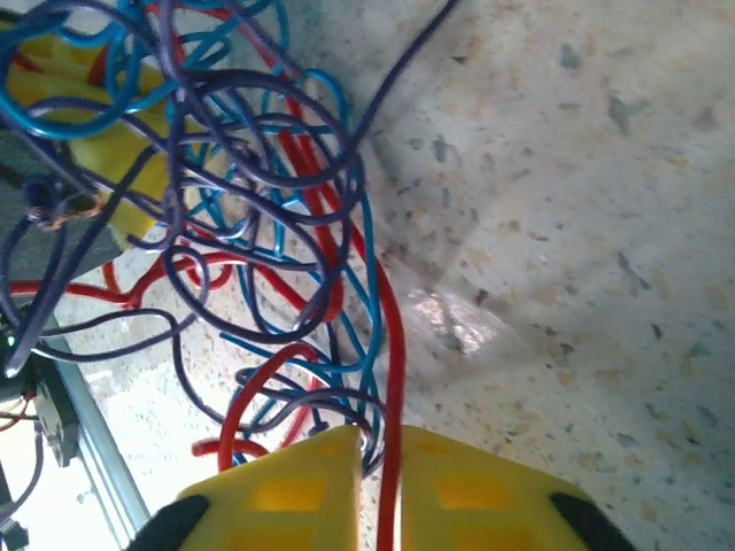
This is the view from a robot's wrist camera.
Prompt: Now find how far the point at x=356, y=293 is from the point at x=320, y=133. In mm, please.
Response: 38 millimeters.

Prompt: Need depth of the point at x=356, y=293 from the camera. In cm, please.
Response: 11 centimeters.

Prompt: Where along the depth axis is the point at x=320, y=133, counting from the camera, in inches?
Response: 4 inches.

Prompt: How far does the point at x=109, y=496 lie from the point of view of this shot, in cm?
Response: 30 centimeters.

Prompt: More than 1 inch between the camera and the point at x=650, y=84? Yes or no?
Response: Yes.

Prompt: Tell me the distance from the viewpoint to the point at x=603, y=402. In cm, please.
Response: 7 centimeters.

